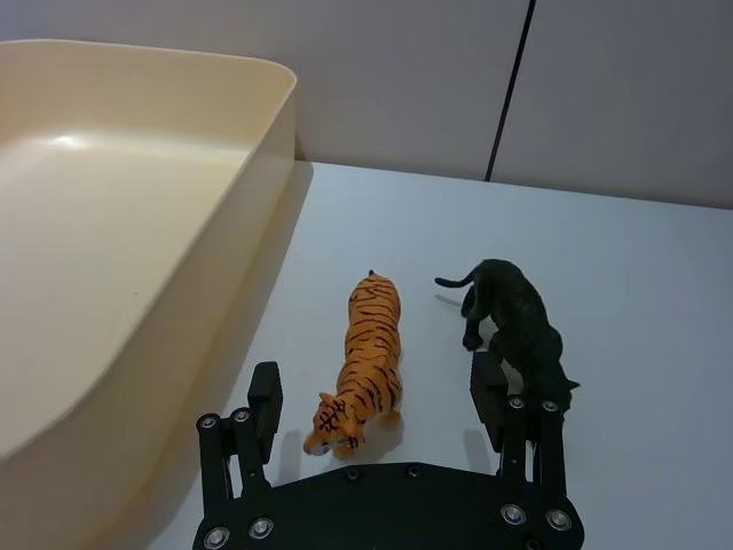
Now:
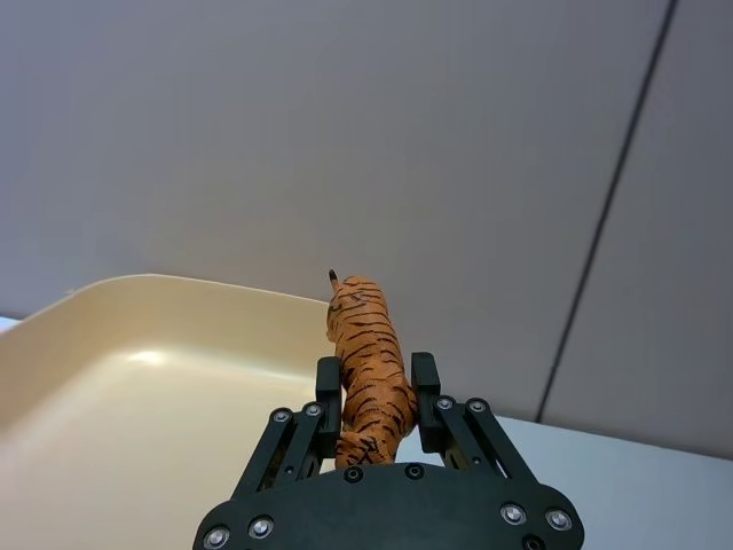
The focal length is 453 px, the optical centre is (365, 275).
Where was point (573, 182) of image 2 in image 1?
out of view
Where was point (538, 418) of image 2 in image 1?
[488, 177]
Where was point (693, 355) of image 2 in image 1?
[644, 78]
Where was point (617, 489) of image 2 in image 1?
[556, 225]
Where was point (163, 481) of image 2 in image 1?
[96, 238]
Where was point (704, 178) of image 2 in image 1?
out of view
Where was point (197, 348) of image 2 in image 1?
[124, 128]
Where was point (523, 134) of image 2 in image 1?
out of view
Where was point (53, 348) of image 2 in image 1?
out of view
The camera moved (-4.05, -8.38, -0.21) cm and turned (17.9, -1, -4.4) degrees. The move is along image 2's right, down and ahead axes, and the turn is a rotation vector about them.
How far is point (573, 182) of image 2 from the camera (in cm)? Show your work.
Same point in image 1: out of view, so can't triangulate
Depth ≈ 31.0 cm
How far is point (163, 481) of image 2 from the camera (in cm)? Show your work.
Same point in image 1: (96, 238)
Lens distortion: small
With the camera's turn undone = (96, 238) rotated by (-17.9, 1, 4.4) degrees = (100, 360)
Disparity in y = 360 - 481 = -121 px
Pixels from centre = 360 - 275 = 85 px
Depth = (focal length × move down - pixels from centre × move ahead) / disparity = (453 × (-8.38) - 85 × (-0.21)) / (-121) = (-3796.14 - (-17.85)) / (-121) = -3778.29 / (-121) = 31.2 cm
